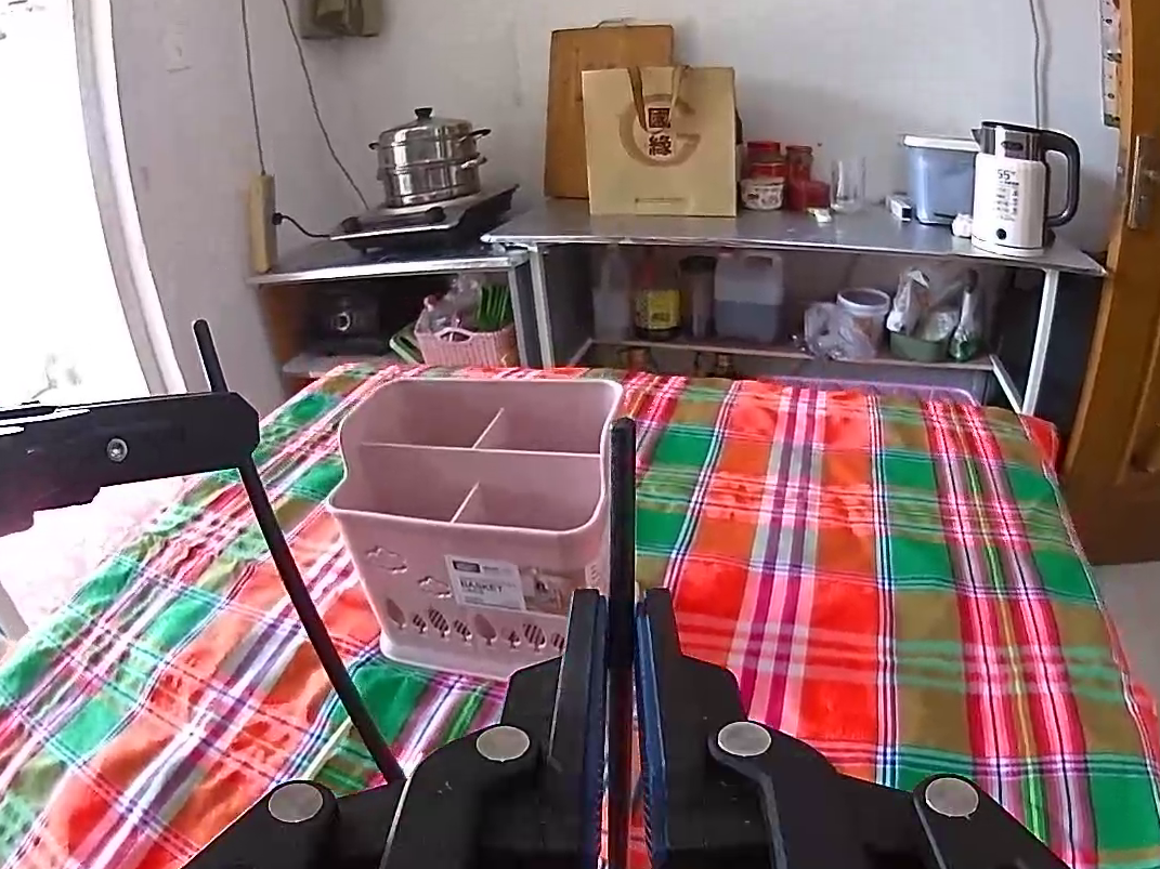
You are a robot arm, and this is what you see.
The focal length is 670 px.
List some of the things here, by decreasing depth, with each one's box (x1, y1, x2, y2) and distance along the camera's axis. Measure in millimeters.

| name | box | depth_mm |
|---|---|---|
| clear plastic container | [594, 246, 633, 341] | 1588 |
| clear plastic container | [680, 255, 717, 340] | 1539 |
| clear plastic container | [715, 250, 785, 343] | 1496 |
| clear plastic container | [837, 288, 892, 354] | 1436 |
| wooden cutting board | [545, 24, 675, 199] | 1431 |
| pink plastic basket | [415, 324, 519, 367] | 1399 |
| drinking glass | [831, 157, 868, 213] | 1348 |
| black gas stove | [333, 186, 519, 256] | 1318 |
| beige paper bag | [582, 66, 738, 218] | 1268 |
| clear plastic container | [900, 135, 978, 226] | 1184 |
| white electric kettle | [972, 121, 1081, 255] | 981 |
| pink plastic basket | [328, 378, 622, 679] | 341 |

